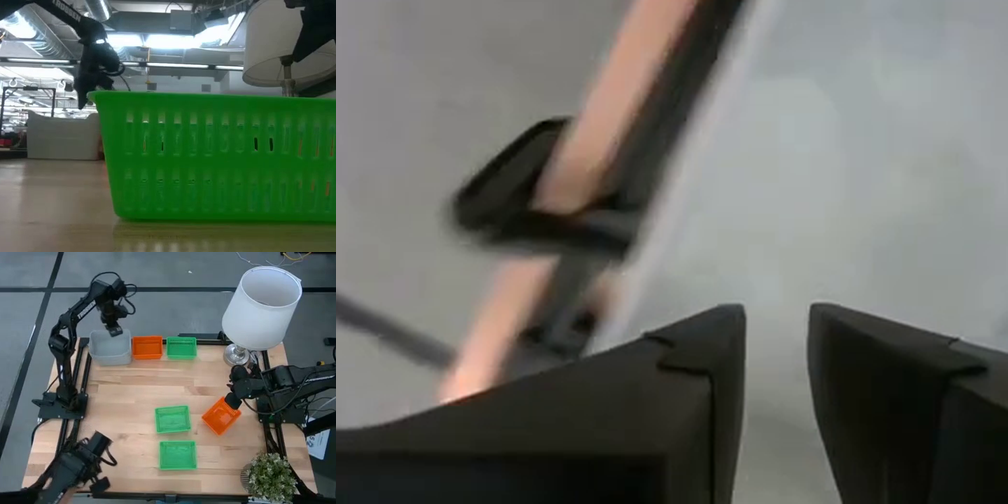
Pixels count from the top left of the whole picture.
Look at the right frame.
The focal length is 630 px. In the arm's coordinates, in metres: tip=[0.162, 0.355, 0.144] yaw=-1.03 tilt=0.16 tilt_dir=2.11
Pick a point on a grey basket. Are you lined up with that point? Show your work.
Grey basket: pixel (947, 126)
Going straight down, the gripper lands at: (811, 146)
Error right in the picture ≈ 0.050 m
Error up in the picture ≈ 0.010 m
Picture right, in the arm's axes = (cos(yaw), sin(yaw)) = (cos(-1.03), sin(-1.03)) = (0.515, -0.857)
Picture up, in the arm's axes = (-sin(yaw), cos(yaw)) = (0.857, 0.515)
Move = error right · picture right + error up · picture up = 0.050 · (0.515, -0.857) + 0.010 · (0.857, 0.515) = (0.034, -0.038) m
Target = tip + move = (0.162, 0.355) + (0.034, -0.038) = (0.196, 0.317) m
Length of the move = √(0.034² + (-0.038)²) = 0.051 m
Lined up (within 0.02 m)? 0.051 ≥ 0.02, so no
